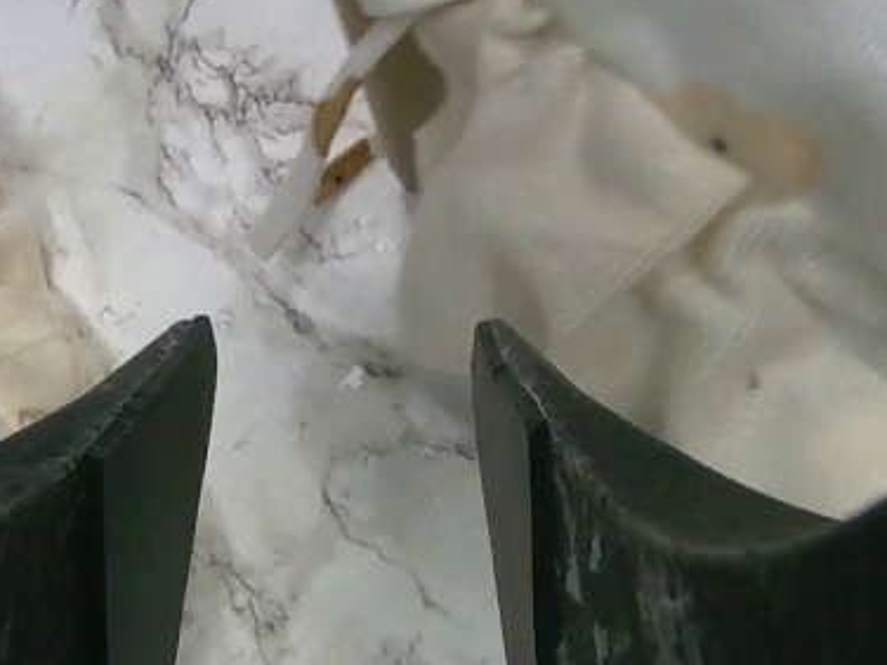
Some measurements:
- If the photo were flipped vertically, which side would the cream ruffle near x=24, y=333 be on, left or right?
- left
- If the cream ruffle near x=24, y=333 were slid sideways to the nearer side edge of the photo, which edge would it reach, right or left?
- left
